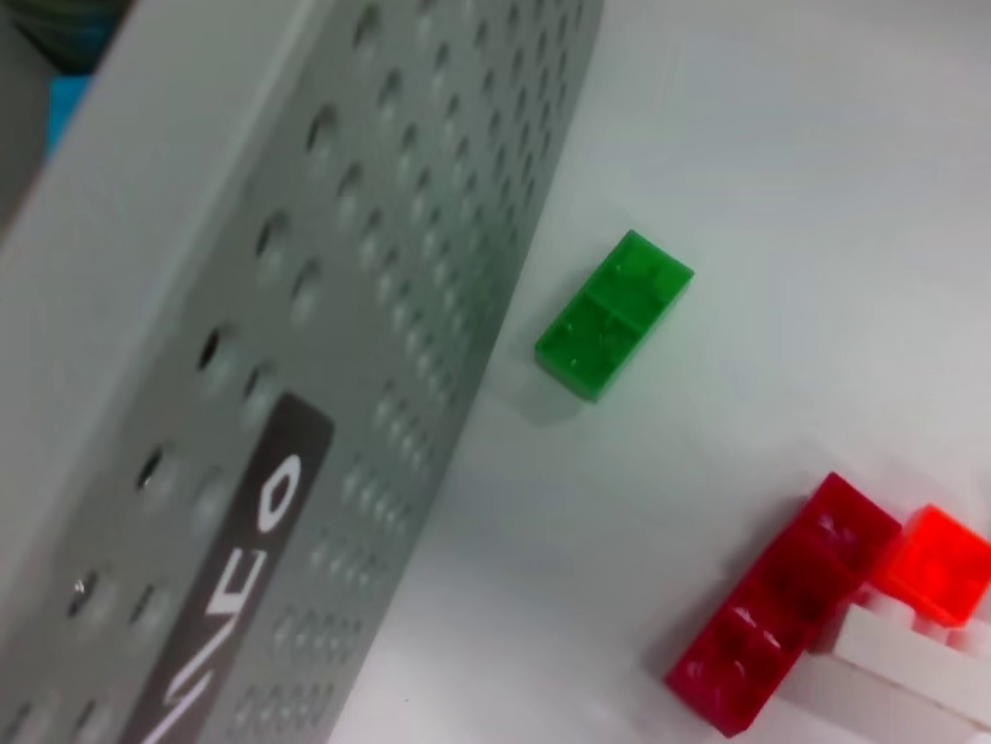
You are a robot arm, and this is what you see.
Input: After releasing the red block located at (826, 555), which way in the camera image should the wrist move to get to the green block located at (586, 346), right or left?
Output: left
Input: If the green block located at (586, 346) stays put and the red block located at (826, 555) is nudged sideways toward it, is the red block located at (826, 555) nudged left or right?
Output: left
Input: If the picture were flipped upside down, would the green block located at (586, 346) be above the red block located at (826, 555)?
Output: no
